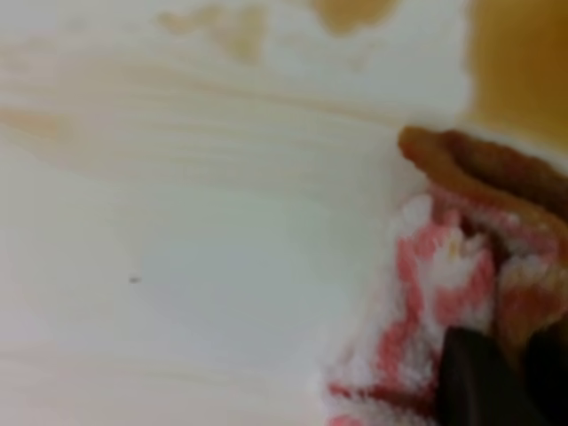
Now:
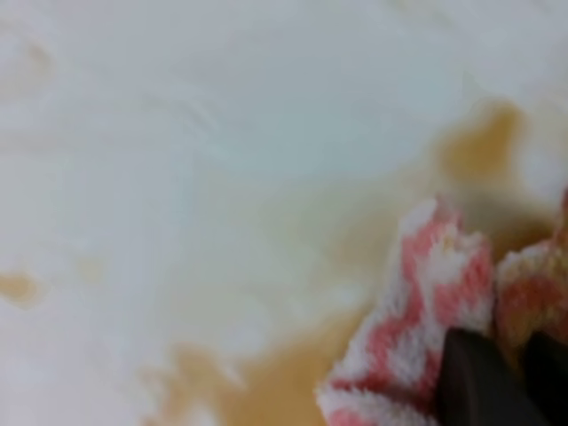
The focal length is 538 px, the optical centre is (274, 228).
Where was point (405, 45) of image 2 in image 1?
out of view
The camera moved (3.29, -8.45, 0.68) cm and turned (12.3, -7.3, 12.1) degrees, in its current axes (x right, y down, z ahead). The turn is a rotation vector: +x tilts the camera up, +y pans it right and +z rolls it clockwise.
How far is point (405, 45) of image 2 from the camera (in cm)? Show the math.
Match in image 1: out of view, so can't triangulate
Depth ≈ 14.1 cm
